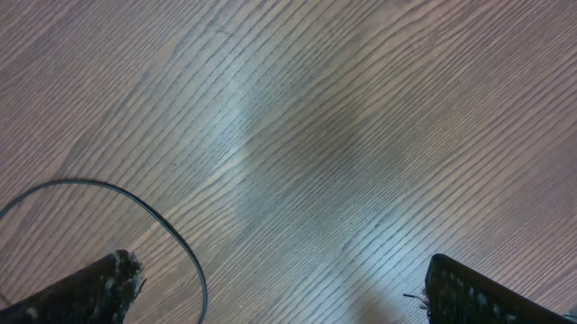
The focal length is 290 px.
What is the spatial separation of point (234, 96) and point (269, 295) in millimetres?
234

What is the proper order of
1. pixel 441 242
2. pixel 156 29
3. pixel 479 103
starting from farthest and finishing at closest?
pixel 441 242 → pixel 479 103 → pixel 156 29

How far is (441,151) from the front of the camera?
320mm

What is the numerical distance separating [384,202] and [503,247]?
0.519ft

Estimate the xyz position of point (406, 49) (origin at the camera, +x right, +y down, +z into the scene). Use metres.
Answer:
(0.124, -0.115, 0.300)

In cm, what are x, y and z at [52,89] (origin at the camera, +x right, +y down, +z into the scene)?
(-24.1, -7.4, 29.9)

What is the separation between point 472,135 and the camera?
0.318 meters

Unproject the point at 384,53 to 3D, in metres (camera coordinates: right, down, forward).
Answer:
(0.102, -0.111, 0.300)

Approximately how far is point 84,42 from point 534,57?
464mm

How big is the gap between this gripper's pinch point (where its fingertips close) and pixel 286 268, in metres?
0.262

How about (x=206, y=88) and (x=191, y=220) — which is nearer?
(x=206, y=88)

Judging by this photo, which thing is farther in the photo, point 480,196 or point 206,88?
point 480,196

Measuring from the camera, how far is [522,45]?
0.302m

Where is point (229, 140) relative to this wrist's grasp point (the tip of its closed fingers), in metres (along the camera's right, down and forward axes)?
(-0.060, -0.056, 0.218)

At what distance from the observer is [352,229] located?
33.4 centimetres

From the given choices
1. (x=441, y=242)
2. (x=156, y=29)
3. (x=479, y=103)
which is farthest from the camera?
(x=441, y=242)

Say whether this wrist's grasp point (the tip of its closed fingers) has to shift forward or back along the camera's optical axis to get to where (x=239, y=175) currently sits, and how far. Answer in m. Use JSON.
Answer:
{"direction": "forward", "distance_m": 0.225}

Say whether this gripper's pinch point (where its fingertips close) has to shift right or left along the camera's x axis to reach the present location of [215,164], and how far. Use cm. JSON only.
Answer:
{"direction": "left", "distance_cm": 7.6}

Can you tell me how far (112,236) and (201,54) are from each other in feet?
0.740

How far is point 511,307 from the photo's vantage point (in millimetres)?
62

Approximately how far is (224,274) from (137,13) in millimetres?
294

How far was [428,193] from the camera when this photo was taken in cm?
32.9

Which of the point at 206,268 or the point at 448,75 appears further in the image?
the point at 206,268

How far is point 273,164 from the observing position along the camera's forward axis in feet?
1.044

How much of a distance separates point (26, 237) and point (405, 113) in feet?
1.447

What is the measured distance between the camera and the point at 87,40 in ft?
0.956

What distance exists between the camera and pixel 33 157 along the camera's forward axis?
0.311 metres
